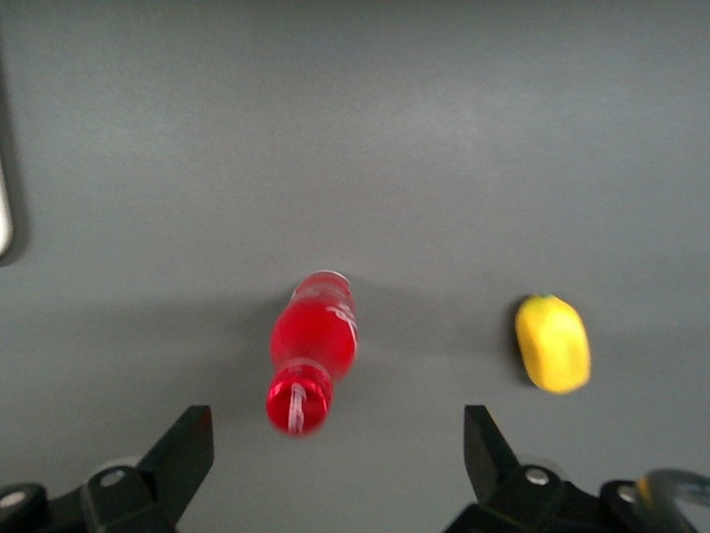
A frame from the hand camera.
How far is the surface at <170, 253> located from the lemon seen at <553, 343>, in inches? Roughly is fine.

Approximately 12 in

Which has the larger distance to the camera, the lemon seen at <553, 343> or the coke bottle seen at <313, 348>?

The lemon

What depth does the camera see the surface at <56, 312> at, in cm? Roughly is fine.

Approximately 36 cm

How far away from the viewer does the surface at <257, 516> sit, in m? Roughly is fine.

Approximately 0.39 m

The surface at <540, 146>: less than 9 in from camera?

No

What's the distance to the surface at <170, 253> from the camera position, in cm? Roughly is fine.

Approximately 35 cm

